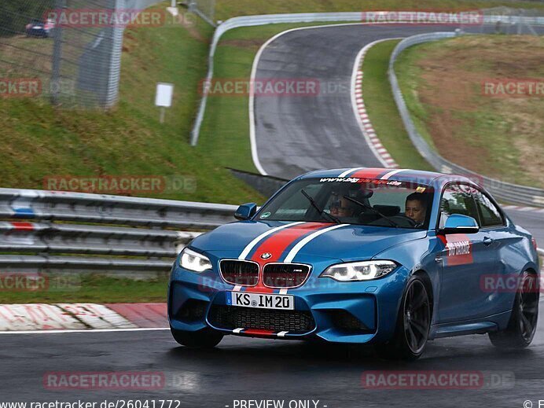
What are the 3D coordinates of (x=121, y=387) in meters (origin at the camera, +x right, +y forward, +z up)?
(-0.89, 12.48, -1.08)

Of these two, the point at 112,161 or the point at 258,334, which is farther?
the point at 112,161

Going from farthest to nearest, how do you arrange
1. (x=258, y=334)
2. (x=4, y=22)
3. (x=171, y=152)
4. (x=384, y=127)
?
(x=384, y=127) → (x=171, y=152) → (x=4, y=22) → (x=258, y=334)

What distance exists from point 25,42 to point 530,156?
45996 millimetres

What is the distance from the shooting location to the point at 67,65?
3000 centimetres

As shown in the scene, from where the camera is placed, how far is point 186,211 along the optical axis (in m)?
25.5

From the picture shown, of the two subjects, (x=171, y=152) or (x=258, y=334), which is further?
(x=171, y=152)

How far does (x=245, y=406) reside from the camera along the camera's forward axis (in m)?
11.6

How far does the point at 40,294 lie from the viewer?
2135 cm

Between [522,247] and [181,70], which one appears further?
[181,70]

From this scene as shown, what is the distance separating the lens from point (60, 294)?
2161 centimetres

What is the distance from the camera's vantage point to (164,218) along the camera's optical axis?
2496 centimetres

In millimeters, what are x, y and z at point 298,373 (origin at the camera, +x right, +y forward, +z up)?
(175, 14094, -1129)

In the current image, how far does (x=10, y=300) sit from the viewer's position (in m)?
20.0

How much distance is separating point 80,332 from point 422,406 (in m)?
5.79

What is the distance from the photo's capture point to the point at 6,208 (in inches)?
849

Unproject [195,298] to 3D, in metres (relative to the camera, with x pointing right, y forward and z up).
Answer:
(-0.55, 15.28, -0.68)

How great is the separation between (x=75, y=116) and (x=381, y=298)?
16.9 meters

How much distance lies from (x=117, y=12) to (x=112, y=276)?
9526 mm

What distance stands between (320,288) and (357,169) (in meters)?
3.78

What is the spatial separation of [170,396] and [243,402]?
44cm

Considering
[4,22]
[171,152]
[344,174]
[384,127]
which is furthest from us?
[384,127]

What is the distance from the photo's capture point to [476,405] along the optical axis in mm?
12459
